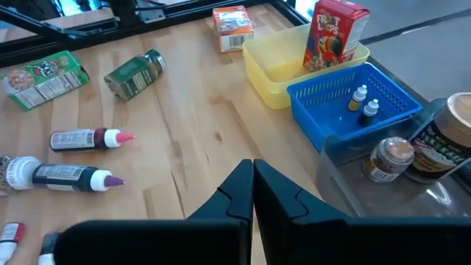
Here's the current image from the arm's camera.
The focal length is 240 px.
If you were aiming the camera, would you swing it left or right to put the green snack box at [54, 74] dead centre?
left

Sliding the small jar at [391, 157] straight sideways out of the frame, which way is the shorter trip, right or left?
right

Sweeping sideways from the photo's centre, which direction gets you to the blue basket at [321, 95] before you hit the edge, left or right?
right

